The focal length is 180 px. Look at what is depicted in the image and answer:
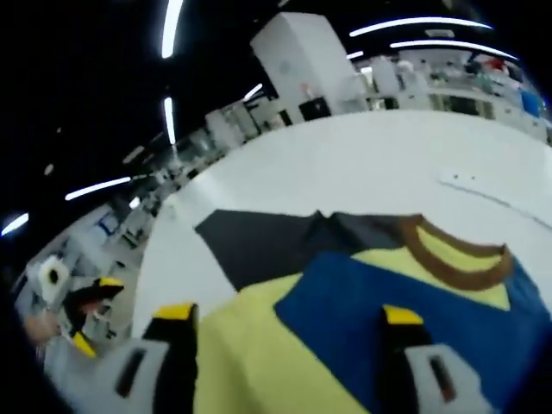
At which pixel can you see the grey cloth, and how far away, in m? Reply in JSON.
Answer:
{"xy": [259, 242], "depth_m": 0.268}

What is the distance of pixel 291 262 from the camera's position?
20.8 cm

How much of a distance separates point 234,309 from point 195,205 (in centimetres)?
54.8

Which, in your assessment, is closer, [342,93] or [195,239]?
[195,239]

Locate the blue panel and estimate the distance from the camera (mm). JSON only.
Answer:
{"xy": [361, 310], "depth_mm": 127}

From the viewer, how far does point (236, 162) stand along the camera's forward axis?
926 mm

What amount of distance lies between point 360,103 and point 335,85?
1.452 ft

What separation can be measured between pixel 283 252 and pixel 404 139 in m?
0.411

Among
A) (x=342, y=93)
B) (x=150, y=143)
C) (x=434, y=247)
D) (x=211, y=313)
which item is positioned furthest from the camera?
(x=150, y=143)

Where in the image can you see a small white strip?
[469, 183]

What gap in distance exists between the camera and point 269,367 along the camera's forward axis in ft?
0.388

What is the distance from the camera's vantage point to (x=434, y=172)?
214 mm

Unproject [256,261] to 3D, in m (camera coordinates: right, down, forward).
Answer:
(-0.037, 0.052, 0.237)

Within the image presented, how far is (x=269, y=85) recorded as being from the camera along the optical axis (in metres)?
2.528

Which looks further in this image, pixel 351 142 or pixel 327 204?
pixel 351 142

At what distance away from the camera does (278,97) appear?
2.626 m

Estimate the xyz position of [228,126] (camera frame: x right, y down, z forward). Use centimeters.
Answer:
(-182.3, -314.8, 509.6)

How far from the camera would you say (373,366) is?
8.8 cm

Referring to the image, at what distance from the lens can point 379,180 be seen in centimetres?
26.4

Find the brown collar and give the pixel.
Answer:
(448, 257)

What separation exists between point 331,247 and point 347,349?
114mm
